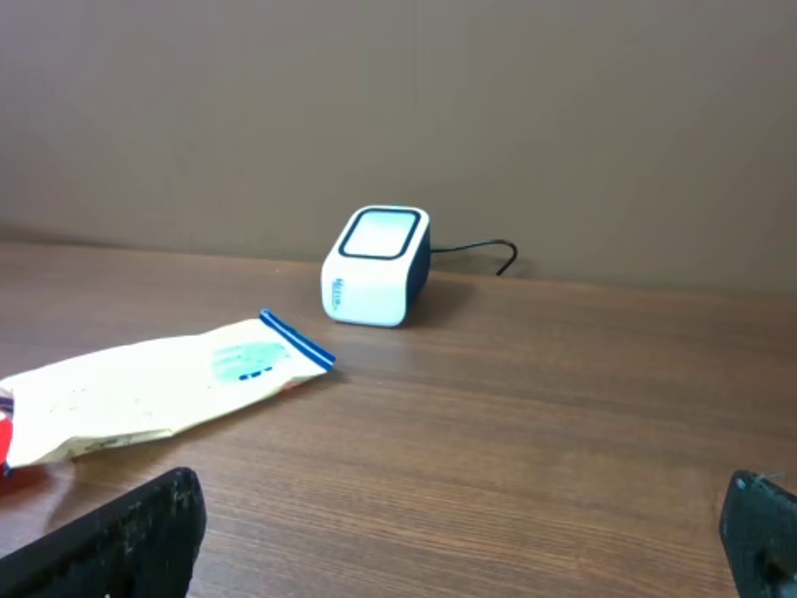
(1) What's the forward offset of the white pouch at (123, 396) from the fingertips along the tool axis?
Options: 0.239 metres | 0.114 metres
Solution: 0.239 metres
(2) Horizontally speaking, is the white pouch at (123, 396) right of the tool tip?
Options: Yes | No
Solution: No
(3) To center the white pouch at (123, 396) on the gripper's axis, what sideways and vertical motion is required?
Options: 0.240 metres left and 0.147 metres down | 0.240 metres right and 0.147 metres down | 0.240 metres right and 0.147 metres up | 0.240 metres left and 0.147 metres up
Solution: 0.240 metres left and 0.147 metres down
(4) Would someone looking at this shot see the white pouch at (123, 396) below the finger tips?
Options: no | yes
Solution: no
